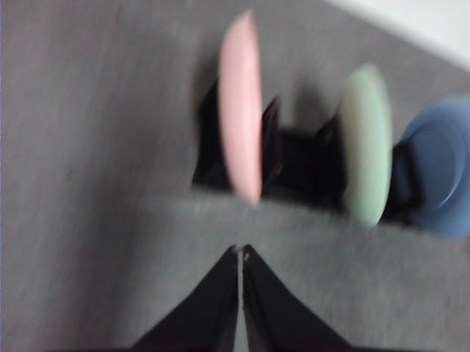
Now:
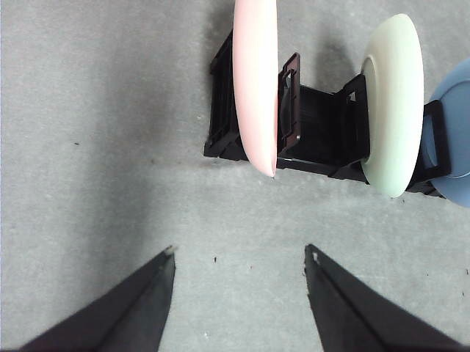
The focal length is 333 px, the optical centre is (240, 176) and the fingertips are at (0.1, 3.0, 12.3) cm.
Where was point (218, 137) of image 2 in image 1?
[206, 168]
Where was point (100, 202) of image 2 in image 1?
[92, 225]
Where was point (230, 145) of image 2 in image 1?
[217, 175]
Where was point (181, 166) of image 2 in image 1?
[170, 194]
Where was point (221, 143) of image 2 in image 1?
[209, 173]
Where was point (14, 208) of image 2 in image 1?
[7, 231]
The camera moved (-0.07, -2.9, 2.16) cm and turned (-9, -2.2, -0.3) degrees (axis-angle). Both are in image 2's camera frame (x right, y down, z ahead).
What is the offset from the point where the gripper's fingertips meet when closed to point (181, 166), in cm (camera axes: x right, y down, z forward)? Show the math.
Match in image 1: (170, 194)
Lens distortion: small
Without the rotation = (170, 194) rotated by (9, 2.2, 0.3) degrees = (183, 141)
Shift in y = 141 - 166 = -25 px
Pixels from centre = 141 - 176 = -35 px
Depth = (focal length * move down - pixels from centre * move ahead) / shift = (333 * (-2.9) - (-35) * 2.16) / (-25) = (-965.7 - (-75.6)) / (-25) = -890.1 / (-25) = 35.6 cm
Right of the camera = (x - centre x) * depth / focal length = (181 - 240) * 35.6 / 333 = -6.3 cm
Down from the camera = (y - centre y) * depth / focal length = (166 - 176) * 35.6 / 333 = -1.1 cm
From the fingertips = (right, down, depth) - fingertips = (-6.3, -1.1, 35.6) - (0.1, 3.0, 12.3) = (-6.4, -4.1, 23.3) cm
Is that point where the fingertips would close? no
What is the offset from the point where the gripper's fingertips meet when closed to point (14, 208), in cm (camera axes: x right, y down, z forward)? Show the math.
Match in image 1: (7, 231)
Lens distortion: small
Without the rotation = (7, 231) rotated by (9, 2.2, 0.3) degrees = (28, 176)
Shift in y = 176 - 208 = -32 px
Pixels from centre = 176 - 176 = 0 px
Depth = (focal length * move down - pixels from centre * move ahead) / shift = (333 * (-2.9) - 0 * 2.16) / (-32) = (-965.7 - 0) / (-32) = -965.7 / (-32) = 30.2 cm
Right of the camera = (x - centre x) * depth / focal length = (14 - 240) * 30.2 / 333 = -20.5 cm
Down from the camera = (y - centre y) * depth / focal length = (208 - 176) * 30.2 / 333 = 2.9 cm
From the fingertips = (right, down, depth) - fingertips = (-20.5, 2.9, 30.2) - (0.1, 3.0, 12.3) = (-20.6, -0.1, 17.9) cm
Is that point where the fingertips would close? no
